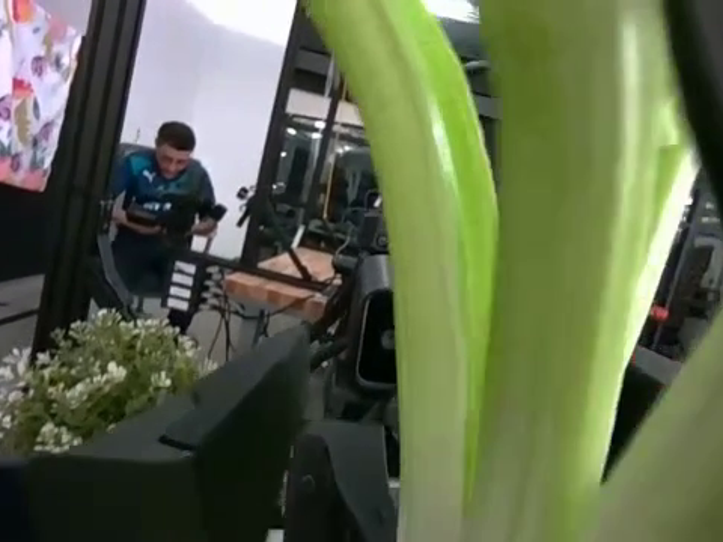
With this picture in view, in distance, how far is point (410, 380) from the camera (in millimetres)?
74

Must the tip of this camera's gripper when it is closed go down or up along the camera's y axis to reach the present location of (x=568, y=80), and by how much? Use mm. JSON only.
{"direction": "up", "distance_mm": 39}

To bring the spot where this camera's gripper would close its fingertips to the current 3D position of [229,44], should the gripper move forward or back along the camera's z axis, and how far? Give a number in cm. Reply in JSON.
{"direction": "forward", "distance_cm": 244.6}

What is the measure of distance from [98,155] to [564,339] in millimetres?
541

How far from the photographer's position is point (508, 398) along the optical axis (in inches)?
2.56

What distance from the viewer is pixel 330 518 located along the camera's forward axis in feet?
0.537

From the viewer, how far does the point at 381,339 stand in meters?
0.201

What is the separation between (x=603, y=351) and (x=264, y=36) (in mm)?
2843

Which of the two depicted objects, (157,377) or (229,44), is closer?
(157,377)

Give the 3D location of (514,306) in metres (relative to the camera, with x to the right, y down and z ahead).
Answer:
(0.020, 0.005, 0.062)

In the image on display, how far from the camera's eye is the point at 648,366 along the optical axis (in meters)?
0.079

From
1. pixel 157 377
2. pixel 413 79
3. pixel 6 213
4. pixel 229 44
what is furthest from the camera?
pixel 6 213

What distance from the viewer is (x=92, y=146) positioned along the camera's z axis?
0.501 m

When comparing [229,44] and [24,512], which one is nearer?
[24,512]

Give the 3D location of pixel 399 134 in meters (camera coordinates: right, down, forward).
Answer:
(0.006, -0.019, 0.069)

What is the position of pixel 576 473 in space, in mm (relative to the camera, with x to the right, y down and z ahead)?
(29, 27, 64)

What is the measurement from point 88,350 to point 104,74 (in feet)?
0.883

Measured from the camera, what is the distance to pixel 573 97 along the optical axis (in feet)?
0.171

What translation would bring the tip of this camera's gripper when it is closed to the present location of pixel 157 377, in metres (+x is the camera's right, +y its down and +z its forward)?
(-0.175, 0.063, 0.280)

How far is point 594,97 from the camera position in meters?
0.051

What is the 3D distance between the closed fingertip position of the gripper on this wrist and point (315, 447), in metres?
0.099

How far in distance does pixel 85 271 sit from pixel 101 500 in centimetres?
53.0

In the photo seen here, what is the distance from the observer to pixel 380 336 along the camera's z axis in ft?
0.664

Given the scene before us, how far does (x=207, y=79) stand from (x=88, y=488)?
280.0 cm

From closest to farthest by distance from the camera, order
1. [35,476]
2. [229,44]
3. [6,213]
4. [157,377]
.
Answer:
[35,476], [157,377], [229,44], [6,213]

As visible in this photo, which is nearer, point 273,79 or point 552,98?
point 552,98
